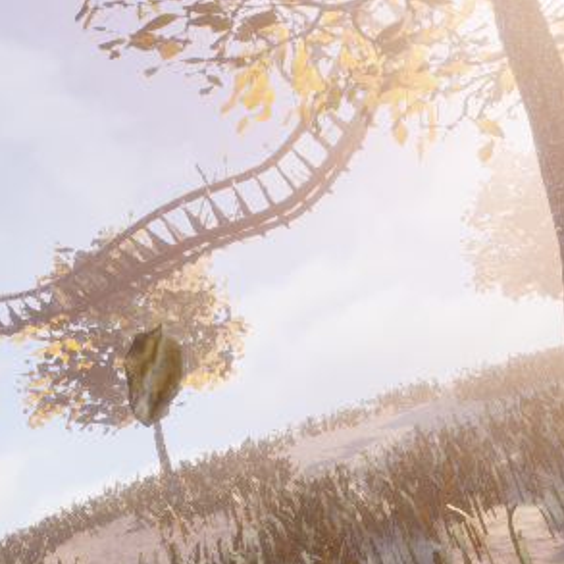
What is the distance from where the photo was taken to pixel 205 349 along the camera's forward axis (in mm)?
25259

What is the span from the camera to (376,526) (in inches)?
471

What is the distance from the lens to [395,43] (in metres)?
7.27

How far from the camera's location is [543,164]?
4.37m

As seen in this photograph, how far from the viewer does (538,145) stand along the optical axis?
443 cm

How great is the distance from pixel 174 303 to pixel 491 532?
18.1m

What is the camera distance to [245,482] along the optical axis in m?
23.8

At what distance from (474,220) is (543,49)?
49.0 meters

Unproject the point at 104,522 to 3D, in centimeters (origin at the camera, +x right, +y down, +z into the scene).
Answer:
(-702, 964, 2646)

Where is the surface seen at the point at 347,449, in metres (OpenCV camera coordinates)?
(2.99, 7.21, 27.27)

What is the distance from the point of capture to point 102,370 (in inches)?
951

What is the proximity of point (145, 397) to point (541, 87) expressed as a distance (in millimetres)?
3609

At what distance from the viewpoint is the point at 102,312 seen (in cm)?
2577

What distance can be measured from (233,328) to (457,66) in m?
20.1

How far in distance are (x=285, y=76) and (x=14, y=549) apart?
23.2 m

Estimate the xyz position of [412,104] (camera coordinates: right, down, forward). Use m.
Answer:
(1.80, -2.42, 8.08)

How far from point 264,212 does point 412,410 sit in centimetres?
1986

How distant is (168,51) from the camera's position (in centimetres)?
589
